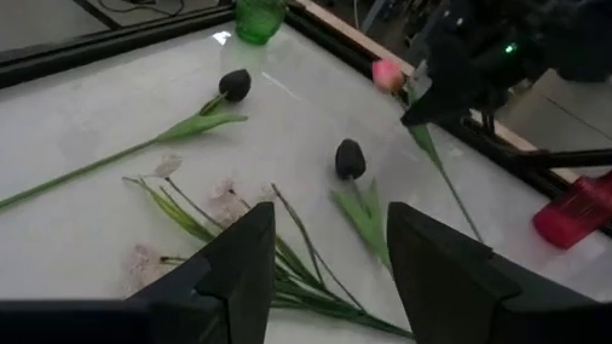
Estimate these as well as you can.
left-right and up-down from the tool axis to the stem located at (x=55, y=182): left by 202 mm, down by 70 mm
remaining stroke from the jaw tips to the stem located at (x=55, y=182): 182 mm
